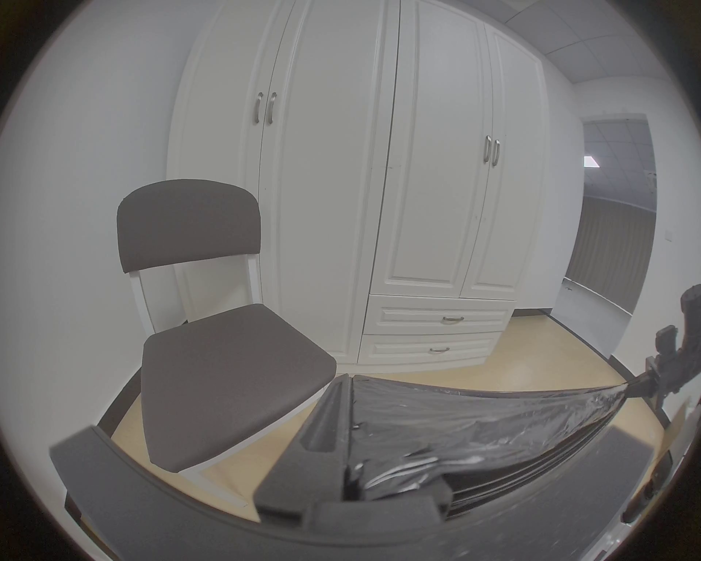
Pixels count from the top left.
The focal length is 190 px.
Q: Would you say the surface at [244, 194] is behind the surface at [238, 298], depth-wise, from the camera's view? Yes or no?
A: No
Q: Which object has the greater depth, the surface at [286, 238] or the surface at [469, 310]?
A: The surface at [469, 310]
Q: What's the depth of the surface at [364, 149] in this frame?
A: 51 centimeters
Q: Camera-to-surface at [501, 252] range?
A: 68 centimeters
